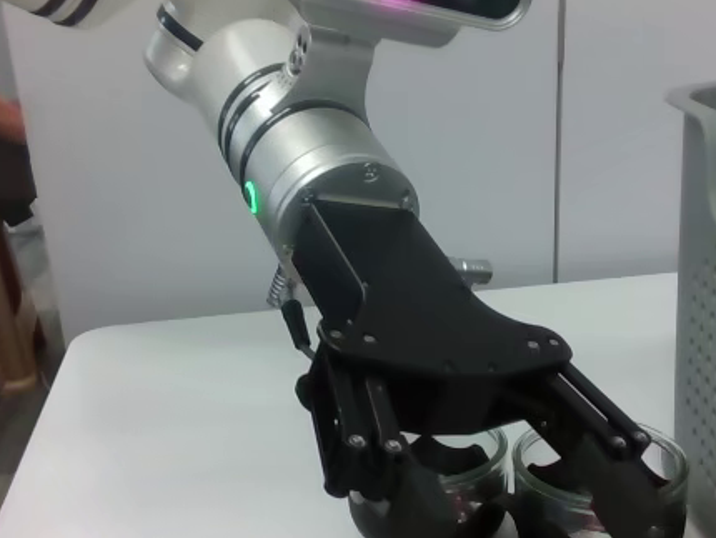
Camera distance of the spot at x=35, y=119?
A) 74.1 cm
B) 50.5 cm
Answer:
A
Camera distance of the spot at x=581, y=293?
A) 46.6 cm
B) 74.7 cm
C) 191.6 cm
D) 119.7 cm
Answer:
B
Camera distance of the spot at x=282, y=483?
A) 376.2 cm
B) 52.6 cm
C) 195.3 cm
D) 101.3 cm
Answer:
B
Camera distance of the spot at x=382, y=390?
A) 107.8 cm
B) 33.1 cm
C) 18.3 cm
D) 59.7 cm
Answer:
B
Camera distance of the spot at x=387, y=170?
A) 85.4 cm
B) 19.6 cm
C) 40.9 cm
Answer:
C
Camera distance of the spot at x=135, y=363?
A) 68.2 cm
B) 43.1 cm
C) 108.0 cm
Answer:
A
